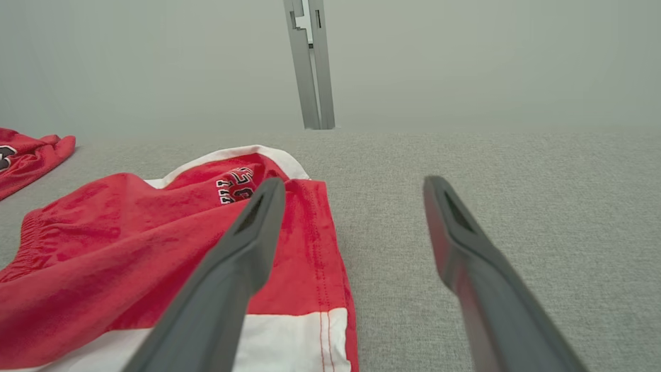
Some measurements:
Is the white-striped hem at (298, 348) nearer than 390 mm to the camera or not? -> yes
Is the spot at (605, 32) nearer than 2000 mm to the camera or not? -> yes
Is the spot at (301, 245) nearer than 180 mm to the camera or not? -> no
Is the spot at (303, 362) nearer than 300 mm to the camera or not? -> yes
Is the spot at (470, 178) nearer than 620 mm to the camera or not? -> yes
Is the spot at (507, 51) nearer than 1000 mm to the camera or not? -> yes
